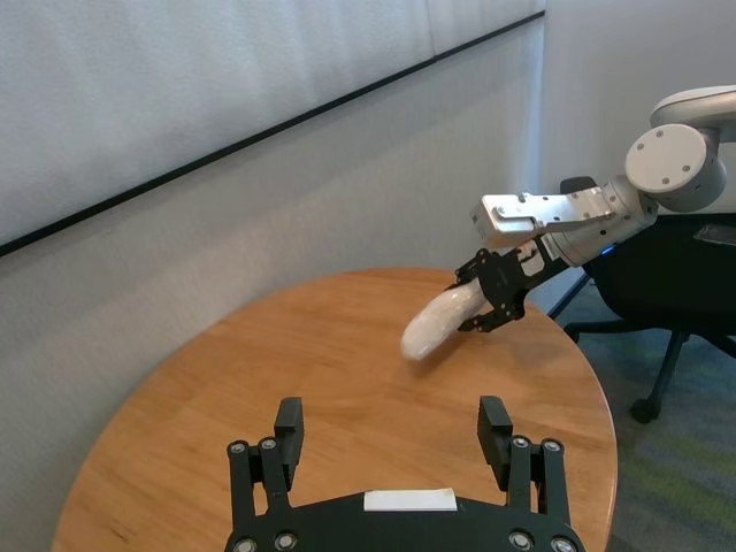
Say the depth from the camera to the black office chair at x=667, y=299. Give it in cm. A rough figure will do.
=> 99 cm.
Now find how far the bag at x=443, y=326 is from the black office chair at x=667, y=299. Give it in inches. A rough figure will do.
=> 29 in.
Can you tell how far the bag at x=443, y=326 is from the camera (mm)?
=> 512 mm.
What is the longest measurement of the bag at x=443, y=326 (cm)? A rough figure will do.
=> 12 cm.
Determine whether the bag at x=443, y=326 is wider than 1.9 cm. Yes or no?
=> Yes.
